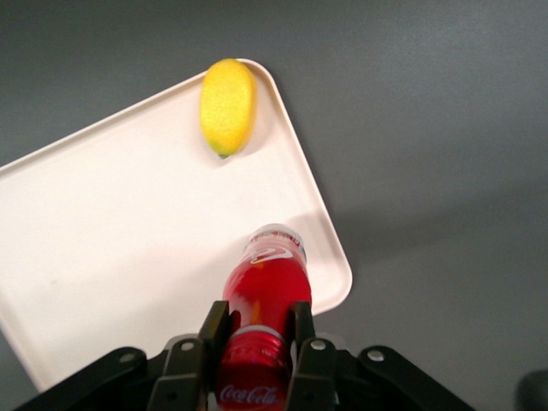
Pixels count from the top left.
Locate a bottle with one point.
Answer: (x=267, y=294)
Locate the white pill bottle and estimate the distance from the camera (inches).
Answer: There isn't a white pill bottle in this view.
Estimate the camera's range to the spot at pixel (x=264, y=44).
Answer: 12.1 inches
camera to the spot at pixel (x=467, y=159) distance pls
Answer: 12.7 inches
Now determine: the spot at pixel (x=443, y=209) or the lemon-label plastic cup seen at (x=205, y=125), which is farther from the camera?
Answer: I can't spot any lemon-label plastic cup.
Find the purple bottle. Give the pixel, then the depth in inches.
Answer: I don't see the purple bottle anywhere in the frame.
